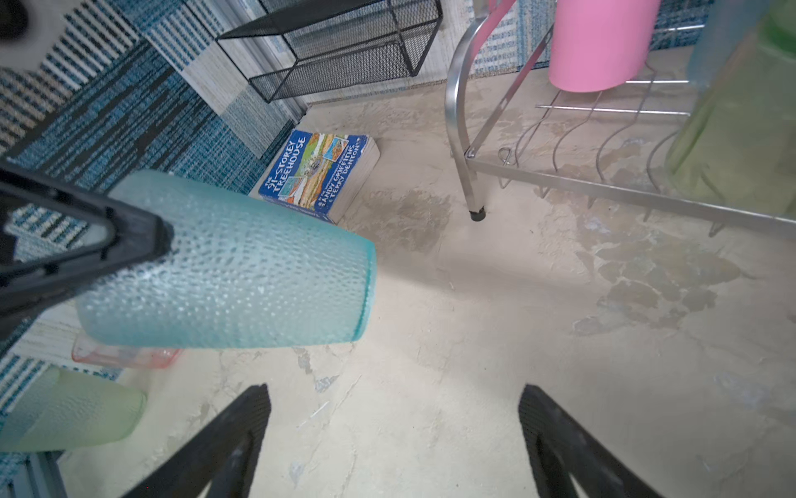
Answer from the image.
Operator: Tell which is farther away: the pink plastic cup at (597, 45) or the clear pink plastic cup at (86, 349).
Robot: The clear pink plastic cup.
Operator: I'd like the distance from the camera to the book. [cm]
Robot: 43.2 centimetres.
